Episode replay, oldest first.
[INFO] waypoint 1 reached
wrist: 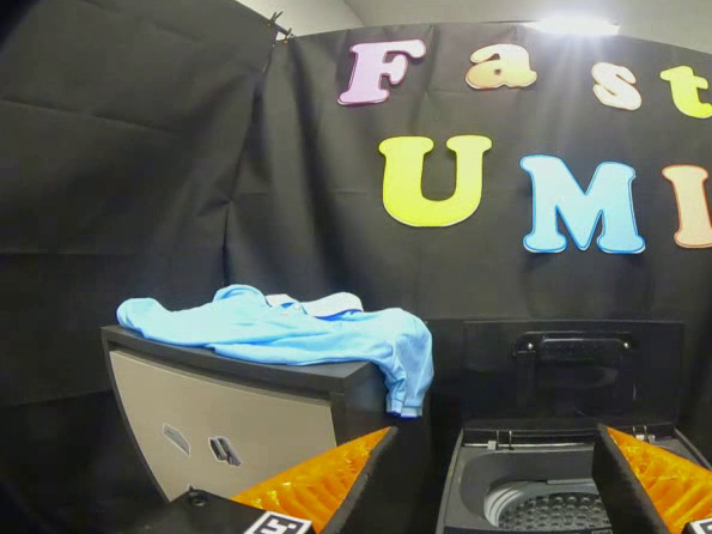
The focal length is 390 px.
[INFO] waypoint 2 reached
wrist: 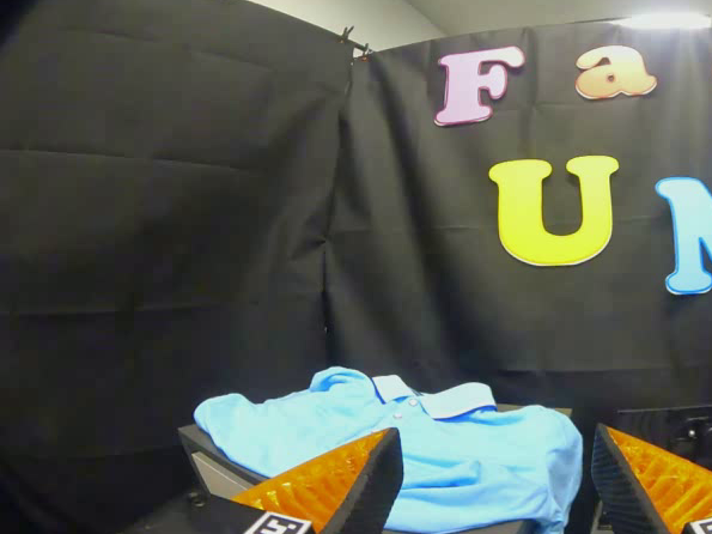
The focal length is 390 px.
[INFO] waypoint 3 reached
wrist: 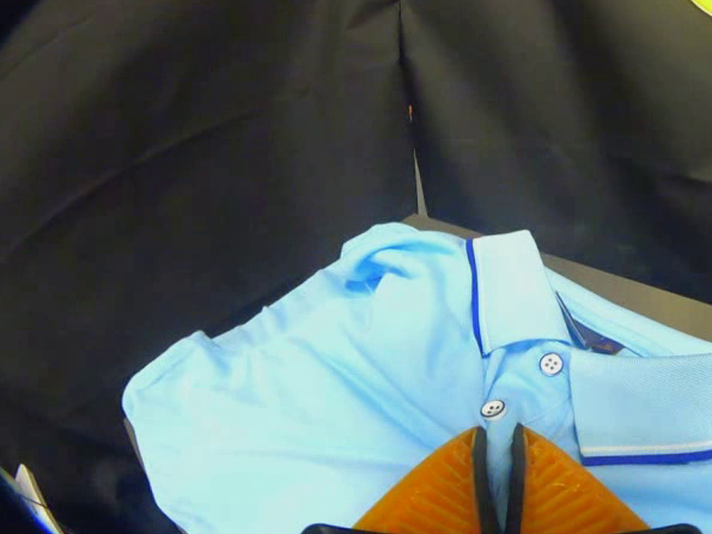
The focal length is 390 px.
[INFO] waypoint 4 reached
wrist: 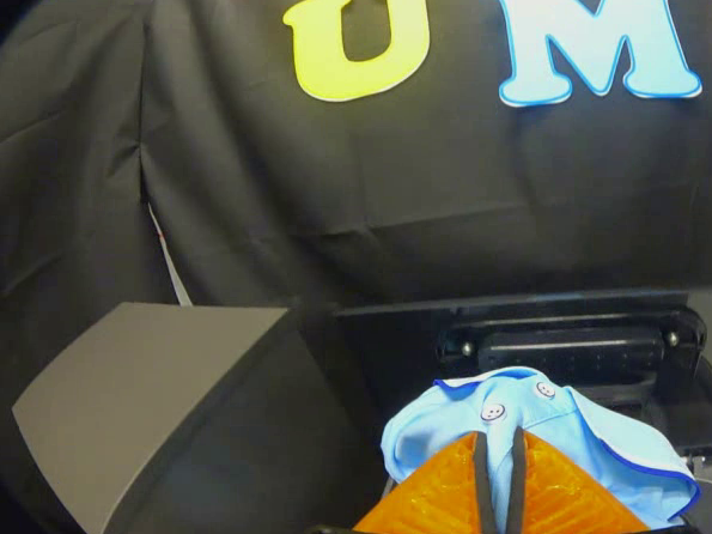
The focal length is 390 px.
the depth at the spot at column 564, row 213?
The scene depth at the spot at column 564, row 213 is 57 cm.
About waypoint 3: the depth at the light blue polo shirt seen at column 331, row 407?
The light blue polo shirt seen at column 331, row 407 sits 18 cm from the camera.
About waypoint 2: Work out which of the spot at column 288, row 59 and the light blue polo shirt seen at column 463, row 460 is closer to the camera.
For the spot at column 288, row 59 versus the light blue polo shirt seen at column 463, row 460, closer to the camera is the light blue polo shirt seen at column 463, row 460.
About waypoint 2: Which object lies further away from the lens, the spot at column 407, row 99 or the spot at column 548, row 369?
Between the spot at column 407, row 99 and the spot at column 548, row 369, the object deeper in the scene is the spot at column 407, row 99.
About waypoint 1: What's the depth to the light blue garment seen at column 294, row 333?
The depth of the light blue garment seen at column 294, row 333 is 40 cm.
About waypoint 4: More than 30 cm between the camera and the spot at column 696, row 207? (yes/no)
Yes
